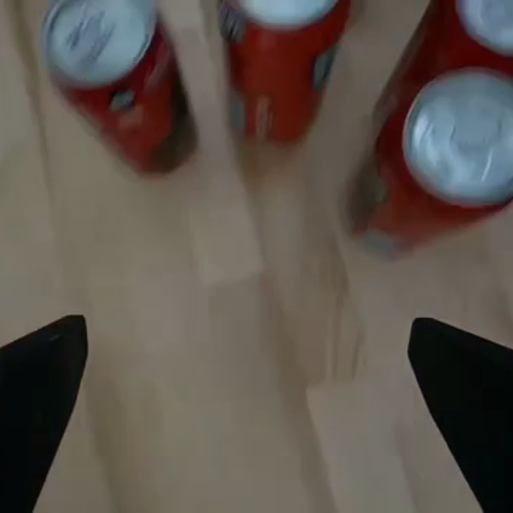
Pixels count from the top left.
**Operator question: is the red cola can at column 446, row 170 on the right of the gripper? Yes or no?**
yes

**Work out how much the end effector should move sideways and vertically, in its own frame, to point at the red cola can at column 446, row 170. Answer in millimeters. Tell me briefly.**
Go 84 mm right and 27 mm up.

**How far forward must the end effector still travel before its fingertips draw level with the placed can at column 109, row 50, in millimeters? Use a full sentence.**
The axial distance from the jaws to the placed can at column 109, row 50 is 129 mm.

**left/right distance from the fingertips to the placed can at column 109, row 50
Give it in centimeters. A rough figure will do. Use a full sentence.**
The left/right displacement of the placed can at column 109, row 50 relative to the tool tip is 6 cm left.

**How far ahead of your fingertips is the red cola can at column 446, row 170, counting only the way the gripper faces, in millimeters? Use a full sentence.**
For the fingertips to be even with the red cola can at column 446, row 170, the arm must advance 89 mm.

